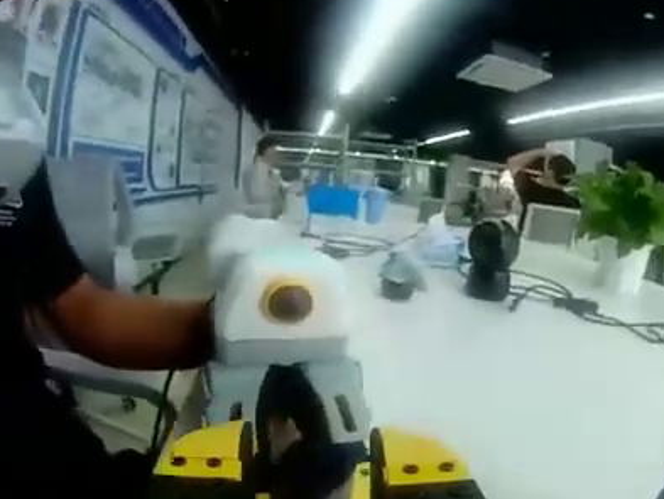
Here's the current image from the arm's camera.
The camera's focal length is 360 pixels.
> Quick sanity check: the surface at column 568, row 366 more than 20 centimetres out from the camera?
yes
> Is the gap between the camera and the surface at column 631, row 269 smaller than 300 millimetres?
no
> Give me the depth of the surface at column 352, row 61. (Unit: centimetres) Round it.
408 centimetres
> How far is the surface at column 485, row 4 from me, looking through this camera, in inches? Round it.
93 inches
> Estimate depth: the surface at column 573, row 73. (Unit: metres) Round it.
2.99 metres
